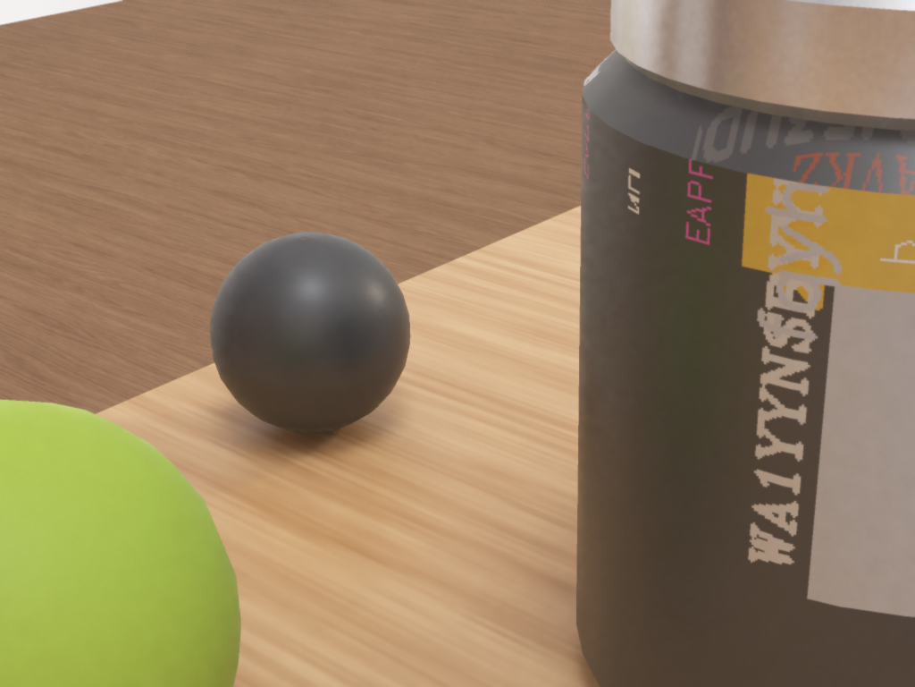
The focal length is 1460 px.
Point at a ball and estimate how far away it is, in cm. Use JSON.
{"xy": [310, 332], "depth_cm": 27.1}
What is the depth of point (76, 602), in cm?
15.9
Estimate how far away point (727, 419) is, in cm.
16.9
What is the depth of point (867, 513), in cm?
16.4
